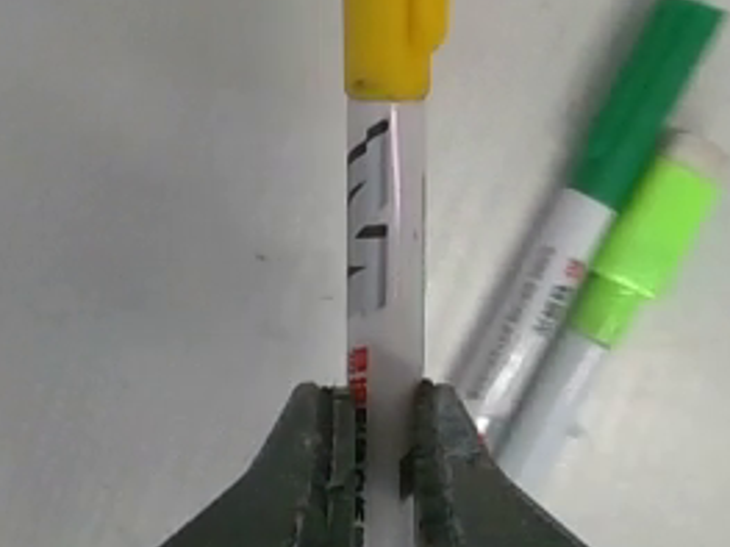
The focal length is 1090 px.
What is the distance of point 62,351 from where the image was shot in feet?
0.636

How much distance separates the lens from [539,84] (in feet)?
0.654

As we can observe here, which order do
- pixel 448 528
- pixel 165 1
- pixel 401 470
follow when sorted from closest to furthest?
1. pixel 448 528
2. pixel 401 470
3. pixel 165 1

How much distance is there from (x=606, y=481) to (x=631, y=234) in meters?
0.050

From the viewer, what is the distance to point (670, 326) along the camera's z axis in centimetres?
20.8

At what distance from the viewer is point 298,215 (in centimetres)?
19.6

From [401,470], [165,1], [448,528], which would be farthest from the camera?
[165,1]

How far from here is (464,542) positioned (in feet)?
0.295

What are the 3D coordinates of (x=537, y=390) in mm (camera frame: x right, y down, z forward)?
(32, 22, 203)

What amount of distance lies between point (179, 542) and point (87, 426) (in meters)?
0.111

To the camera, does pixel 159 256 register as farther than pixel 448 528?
Yes

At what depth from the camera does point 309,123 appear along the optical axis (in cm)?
19.5

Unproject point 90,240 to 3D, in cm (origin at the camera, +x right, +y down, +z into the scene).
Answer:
(-4.8, -0.6, 19.2)

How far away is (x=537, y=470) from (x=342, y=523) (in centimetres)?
9.6

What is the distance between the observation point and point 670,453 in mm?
211

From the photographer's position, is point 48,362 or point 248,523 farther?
point 48,362

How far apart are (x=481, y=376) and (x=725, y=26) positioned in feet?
0.262

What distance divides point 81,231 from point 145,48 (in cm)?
3.4

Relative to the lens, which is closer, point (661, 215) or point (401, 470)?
point (401, 470)

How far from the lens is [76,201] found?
0.191 metres

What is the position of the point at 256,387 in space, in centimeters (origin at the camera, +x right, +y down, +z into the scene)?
(-2.0, 2.1, 19.9)

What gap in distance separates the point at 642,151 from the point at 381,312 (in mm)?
78

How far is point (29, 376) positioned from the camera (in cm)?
19.4
